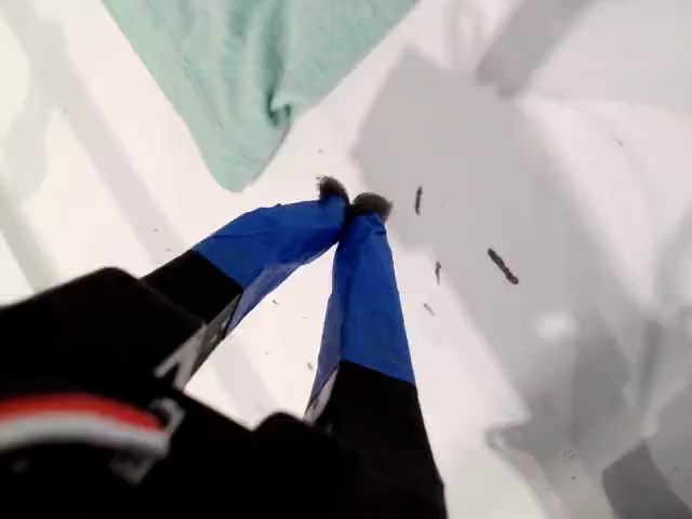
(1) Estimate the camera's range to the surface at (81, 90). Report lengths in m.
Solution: 0.331
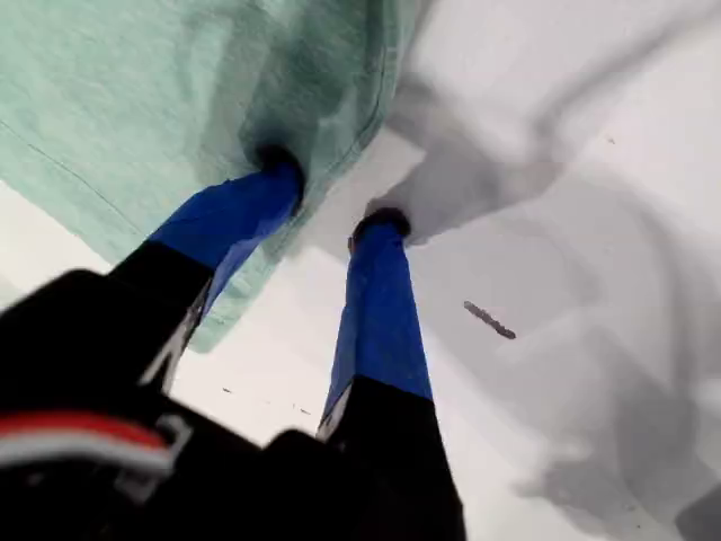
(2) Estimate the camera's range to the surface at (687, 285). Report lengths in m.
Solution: 0.138
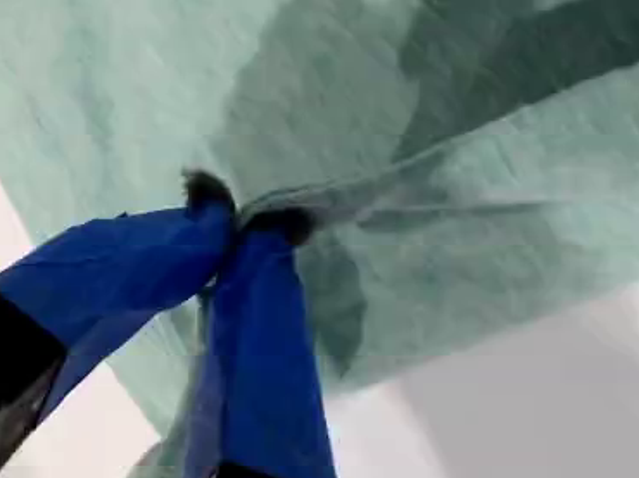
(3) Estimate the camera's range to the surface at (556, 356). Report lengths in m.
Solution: 0.197
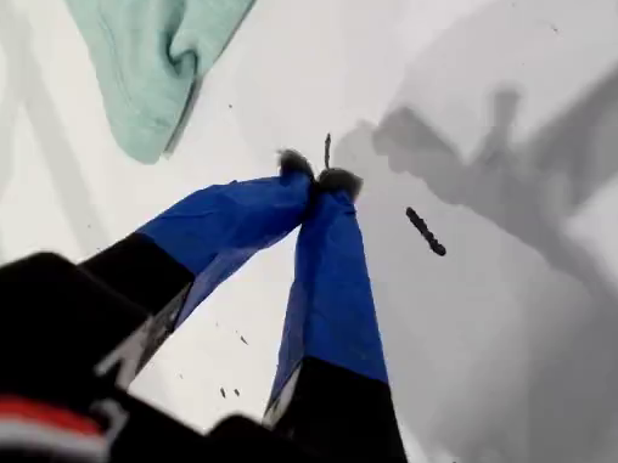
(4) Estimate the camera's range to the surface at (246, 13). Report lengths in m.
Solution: 0.207
